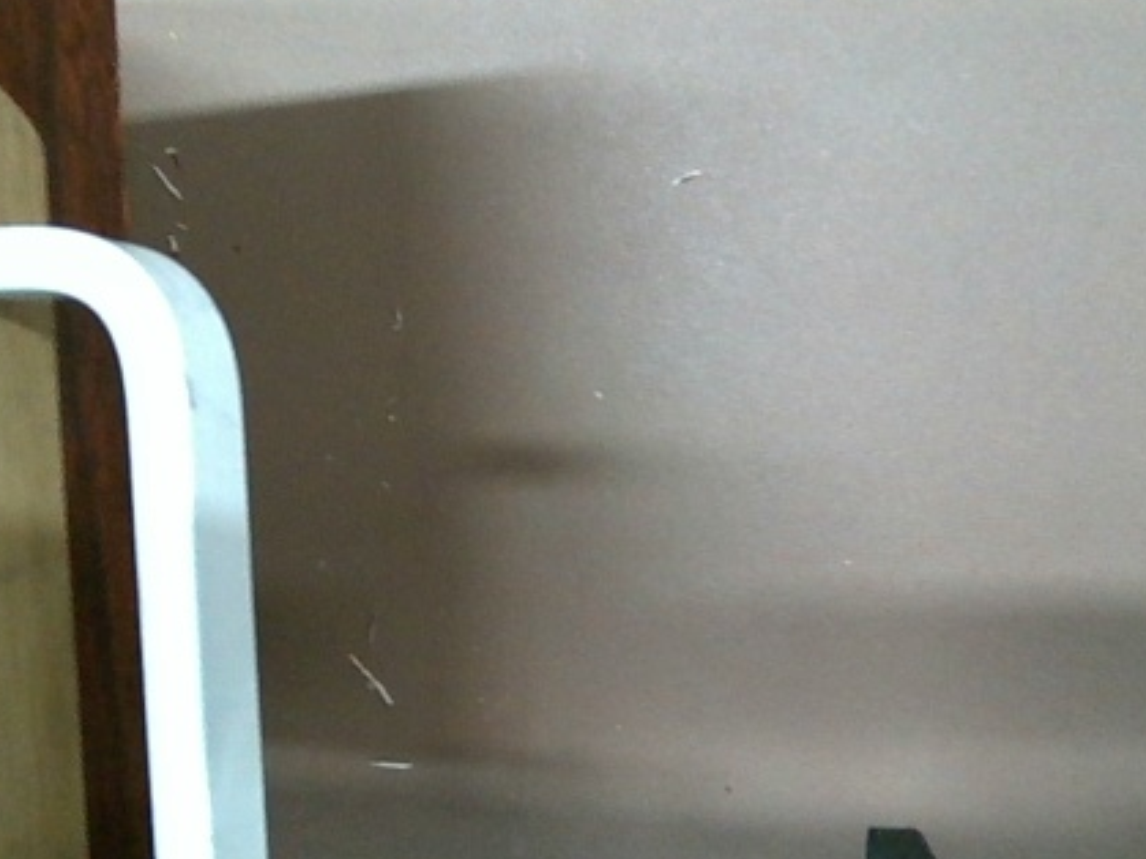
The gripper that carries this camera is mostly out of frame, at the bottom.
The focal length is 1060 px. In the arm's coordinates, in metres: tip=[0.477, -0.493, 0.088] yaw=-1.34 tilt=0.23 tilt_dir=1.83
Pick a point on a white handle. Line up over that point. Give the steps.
White handle: at (157, 310)
Spot straight below the gripper: (673, 667)
Offset right in the image ≈ -0.029 m
Offset up in the image ≈ 0.083 m
Image right, in the arm's axes = (cos(yaw), sin(yaw)) = (cos(-1.34), sin(-1.34)) = (0.229, -0.973)
Image up, in the arm's axes = (-sin(yaw), cos(yaw)) = (0.973, 0.229)
Move = offset right · image right + offset up · image up = -0.029 · (0.229, -0.973) + 0.083 · (0.973, 0.229) = (0.074, 0.047) m
New position = tip + move = (0.477, -0.493) + (0.074, 0.047) = (0.551, -0.446) m
Length of the move = √(0.074² + 0.047²) = 0.088 m
Lined up already (within 0.02 m)? 0.088 ≥ 0.02, so no
